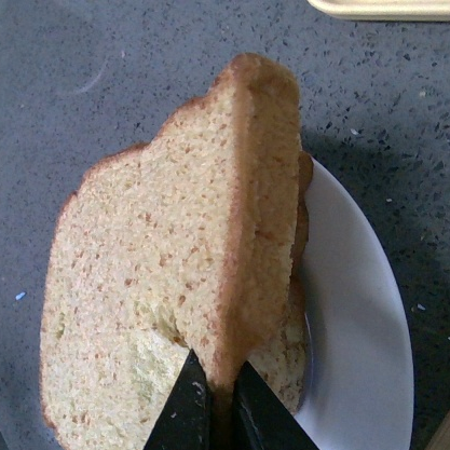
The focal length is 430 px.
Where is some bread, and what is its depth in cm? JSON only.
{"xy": [171, 256], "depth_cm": 10.8}
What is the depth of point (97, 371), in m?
0.140
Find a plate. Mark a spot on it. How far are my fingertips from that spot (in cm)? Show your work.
Where the fingertips would meet: at (201, 360), depth ≈ 10.0 cm
Plate: at (355, 412), depth ≈ 13.8 cm
Ahead = object depth − fingertip depth = 13.8 − 10.0 = 3.8 cm
Right of the fingertips ≈ 5.3 cm
Down from the fingertips ≈ 2.5 cm
Straight-line distance = √(ahead² + right² + down²) = √(3.8² + 5.3² + 2.5²) = 7.0 cm
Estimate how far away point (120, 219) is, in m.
0.140
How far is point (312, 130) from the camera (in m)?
0.182
